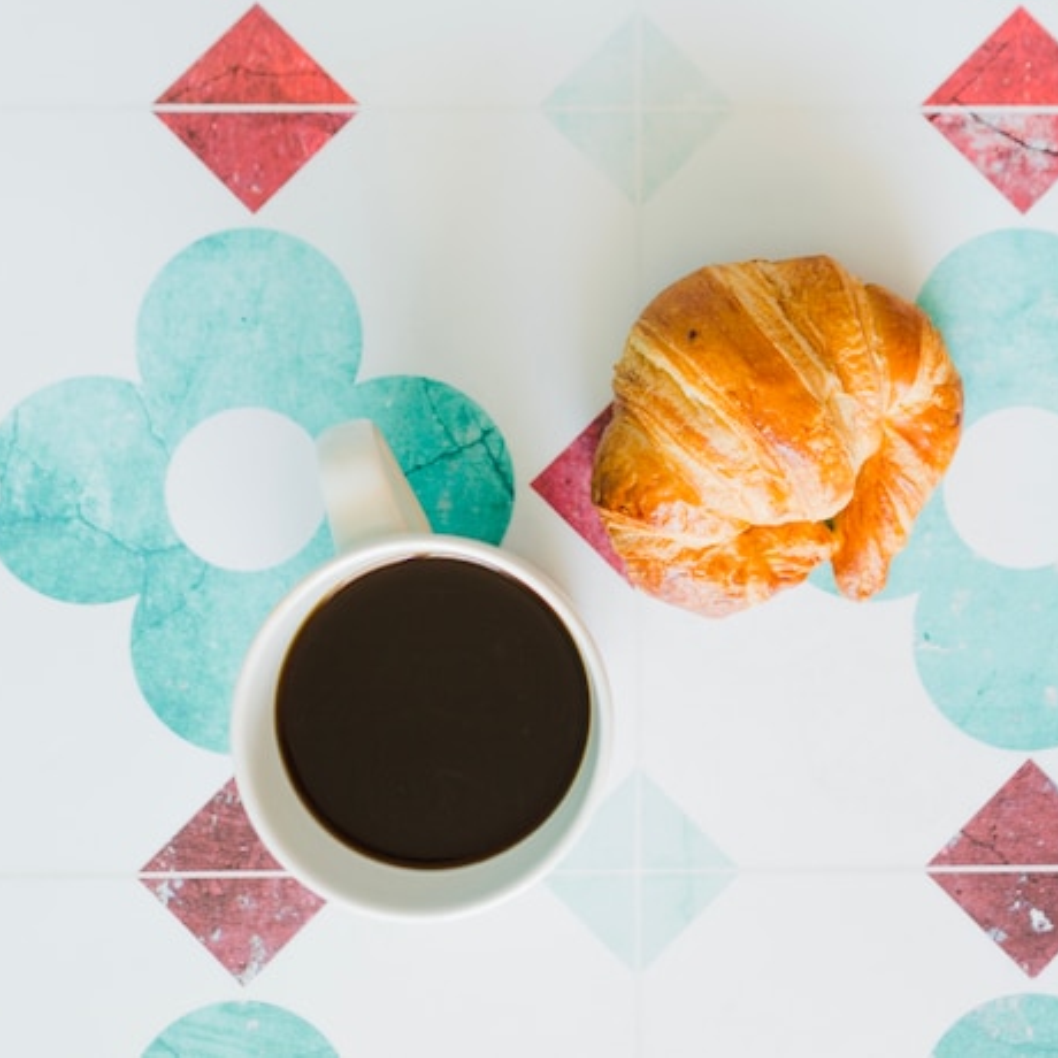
will need to grip the white ceramic mug, how wide is it
Answer in inches. Round it.
3 inches.
the black coffee how wide
Answer in inches. Round it.
3 inches.
camera to the white ceramic mug distance pls
Answer in inches. Round it.
21 inches.
Is the width of the croissant above 5 inches? Yes or no?
No.
Distance between the croissant @ column 771, row 431 and the black coffee @ column 433, row 711 please
Answer in inches. Round it.
4 inches.
